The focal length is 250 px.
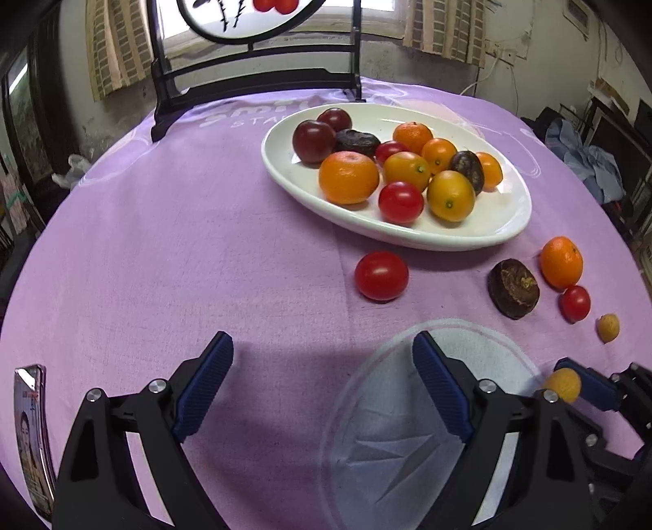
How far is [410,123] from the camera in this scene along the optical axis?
0.218 m

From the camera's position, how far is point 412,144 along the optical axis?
0.217 meters

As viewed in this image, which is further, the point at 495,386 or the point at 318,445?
the point at 318,445

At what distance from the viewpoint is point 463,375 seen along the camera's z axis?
0.248ft

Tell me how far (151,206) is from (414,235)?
23.0cm

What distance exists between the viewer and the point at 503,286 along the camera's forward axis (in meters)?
0.132

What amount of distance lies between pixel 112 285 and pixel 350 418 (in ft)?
0.630

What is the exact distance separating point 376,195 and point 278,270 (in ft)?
0.312

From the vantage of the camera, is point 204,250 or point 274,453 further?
point 204,250

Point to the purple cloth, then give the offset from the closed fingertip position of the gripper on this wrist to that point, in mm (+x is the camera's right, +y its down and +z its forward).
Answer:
(204, 253), offset (-84, -46, 35)

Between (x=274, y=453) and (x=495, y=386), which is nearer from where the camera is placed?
(x=495, y=386)

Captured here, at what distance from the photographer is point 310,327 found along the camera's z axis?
0.135m

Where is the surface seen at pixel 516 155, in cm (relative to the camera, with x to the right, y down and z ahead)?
(29.8, -17.4, 26.9)

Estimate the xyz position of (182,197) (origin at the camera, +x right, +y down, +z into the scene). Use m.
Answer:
(-0.131, -0.067, 0.204)

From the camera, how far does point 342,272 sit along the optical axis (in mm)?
155

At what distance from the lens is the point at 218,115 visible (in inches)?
12.93

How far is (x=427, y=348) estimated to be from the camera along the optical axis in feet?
0.319

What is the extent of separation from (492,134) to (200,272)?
17.76 inches
